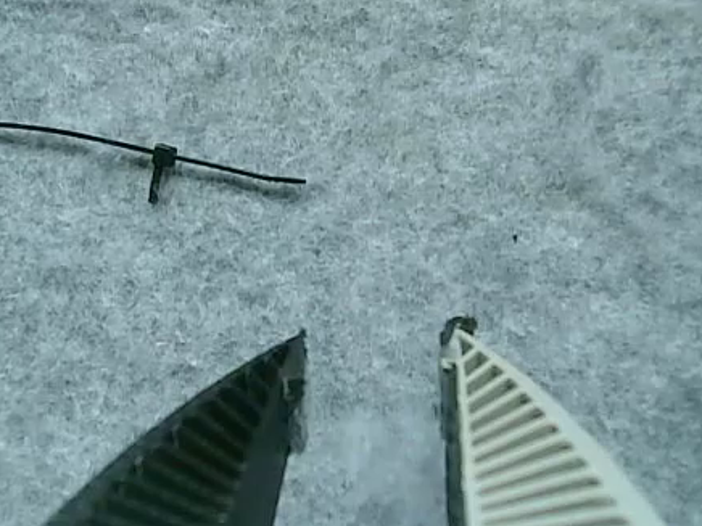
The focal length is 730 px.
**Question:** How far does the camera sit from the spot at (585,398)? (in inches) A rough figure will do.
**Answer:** That's 6 in.

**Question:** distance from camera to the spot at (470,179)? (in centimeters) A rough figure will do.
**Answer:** Looks like 16 cm.

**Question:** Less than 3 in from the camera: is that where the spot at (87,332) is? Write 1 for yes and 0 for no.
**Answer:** 0

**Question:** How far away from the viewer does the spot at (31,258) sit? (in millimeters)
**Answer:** Maybe 174 mm.

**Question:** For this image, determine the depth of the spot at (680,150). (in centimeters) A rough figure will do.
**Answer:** Roughly 16 cm.

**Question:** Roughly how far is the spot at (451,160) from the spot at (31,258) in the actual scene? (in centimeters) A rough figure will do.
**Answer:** About 10 cm apart.

